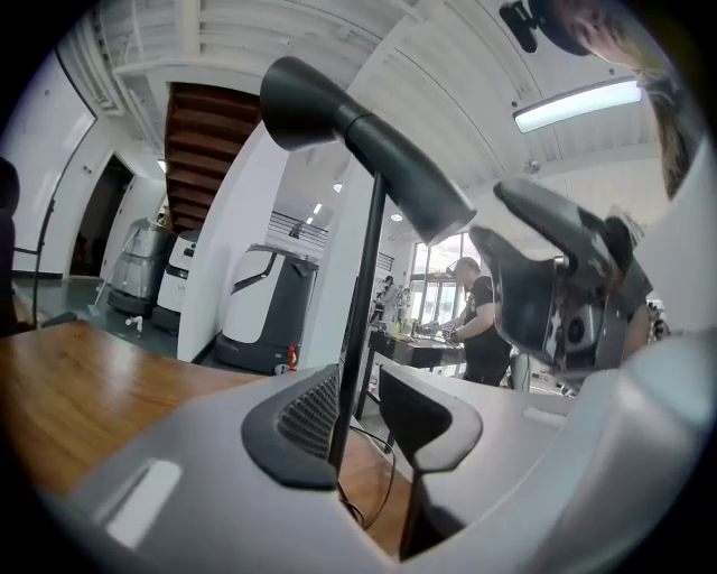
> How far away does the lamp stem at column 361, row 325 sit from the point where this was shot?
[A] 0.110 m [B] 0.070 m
A
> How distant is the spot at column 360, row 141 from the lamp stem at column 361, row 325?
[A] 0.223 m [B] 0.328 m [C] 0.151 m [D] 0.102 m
C
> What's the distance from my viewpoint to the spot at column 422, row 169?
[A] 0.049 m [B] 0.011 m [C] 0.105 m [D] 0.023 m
C
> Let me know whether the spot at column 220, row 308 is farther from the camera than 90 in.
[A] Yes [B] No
B
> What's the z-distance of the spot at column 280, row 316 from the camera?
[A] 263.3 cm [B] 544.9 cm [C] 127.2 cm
C
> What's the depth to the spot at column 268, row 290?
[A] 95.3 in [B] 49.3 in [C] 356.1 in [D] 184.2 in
B
